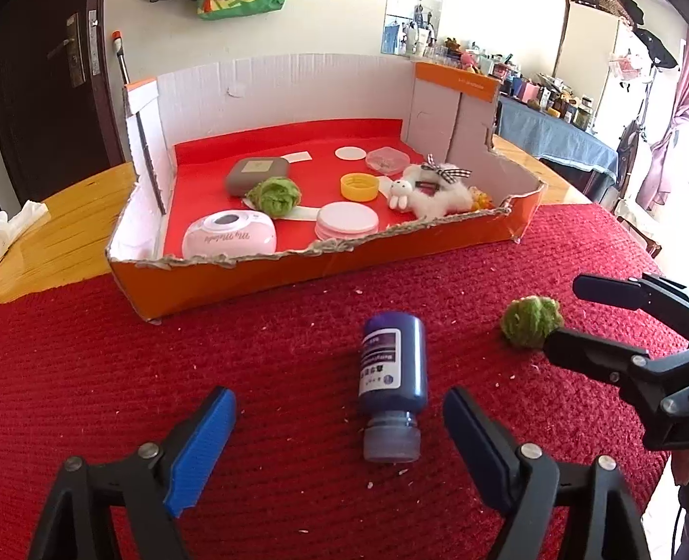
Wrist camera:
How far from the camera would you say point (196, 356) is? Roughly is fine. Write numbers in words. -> Thirteen centimetres.
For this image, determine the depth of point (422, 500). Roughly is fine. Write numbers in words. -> Nine centimetres.
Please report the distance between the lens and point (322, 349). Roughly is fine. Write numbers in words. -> Thirteen centimetres.
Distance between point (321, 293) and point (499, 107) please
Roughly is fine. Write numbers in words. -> Ninety-five centimetres.
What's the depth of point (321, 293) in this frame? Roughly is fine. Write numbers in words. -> Sixteen centimetres.
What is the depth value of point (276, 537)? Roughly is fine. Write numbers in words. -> Eight centimetres.
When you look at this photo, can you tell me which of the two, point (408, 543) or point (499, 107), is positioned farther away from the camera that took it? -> Point (499, 107).
